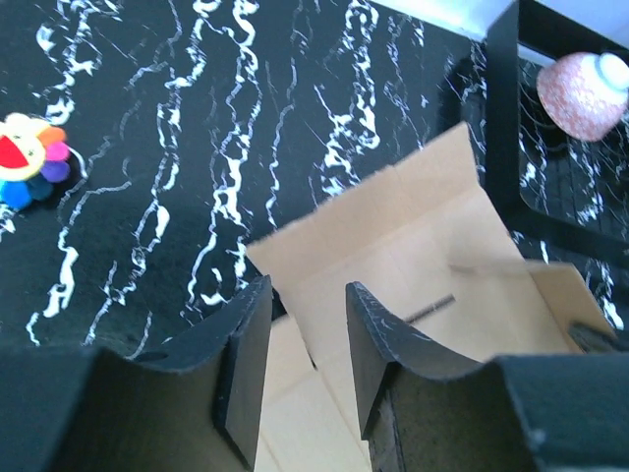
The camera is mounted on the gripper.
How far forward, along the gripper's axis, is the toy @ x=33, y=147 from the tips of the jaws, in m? 0.152 meters
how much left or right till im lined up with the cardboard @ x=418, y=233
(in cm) 7.9 centimeters to the right
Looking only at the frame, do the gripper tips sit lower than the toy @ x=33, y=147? yes
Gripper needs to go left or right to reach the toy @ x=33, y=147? left
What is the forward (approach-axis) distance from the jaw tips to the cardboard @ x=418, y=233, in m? 0.111 meters
